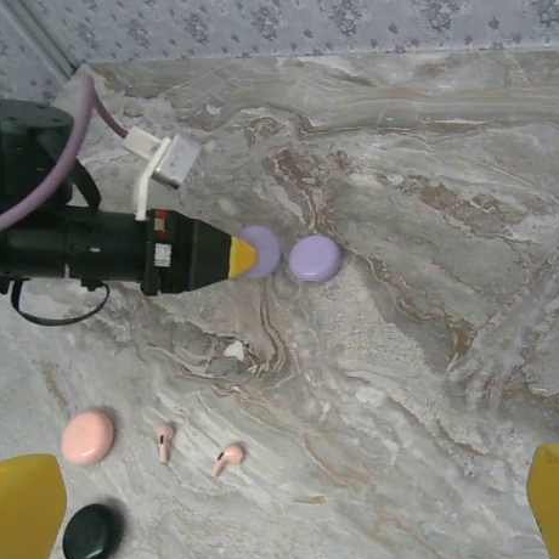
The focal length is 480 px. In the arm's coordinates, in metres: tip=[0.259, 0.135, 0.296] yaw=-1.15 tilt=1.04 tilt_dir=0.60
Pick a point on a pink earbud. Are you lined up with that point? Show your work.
Pink earbud: at (231, 455)
Where the gripper would land if lowered vertically: (420, 556)
Error right in the picture: about -0.137 m
Error up in the picture: about 0.078 m
Picture right, in the arm's axes = (cos(yaw), sin(yaw)) = (cos(-1.15), sin(-1.15)) = (0.408, -0.913)
Picture up, in the arm's axes = (-sin(yaw), cos(yaw)) = (0.913, 0.408)
Move = error right * picture right + error up * picture up = -0.137 * (0.408, -0.913) + 0.078 * (0.913, 0.408) = (0.015, 0.157) m
Target = tip + move = (0.259, 0.135) + (0.015, 0.157) = (0.274, 0.292) m
Distance to move = sqrt(0.015^2 + 0.157^2) = 0.158 m
Lined up (within 0.02 m)? 0.158 >= 0.02, so no
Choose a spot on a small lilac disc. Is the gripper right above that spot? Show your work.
Small lilac disc: at (315, 258)
Where the gripper would land if lowered vertically: (420, 556)
Error right in the picture: about -0.054 m
Error up in the picture: about 0.246 m
Picture right, in the arm's axes = (cos(yaw), sin(yaw)) = (cos(-1.15), sin(-1.15)) = (0.408, -0.913)
Picture up, in the arm's axes = (-sin(yaw), cos(yaw)) = (0.913, 0.408)
Move = error right * picture right + error up * picture up = -0.054 * (0.408, -0.913) + 0.246 * (0.913, 0.408) = (0.203, 0.150) m
Target = tip + move = (0.259, 0.135) + (0.203, 0.150) = (0.462, 0.285) m
Distance to move = sqrt(0.203^2 + 0.150^2) = 0.252 m
Lined up (within 0.02 m)? 0.252 >= 0.02, so no
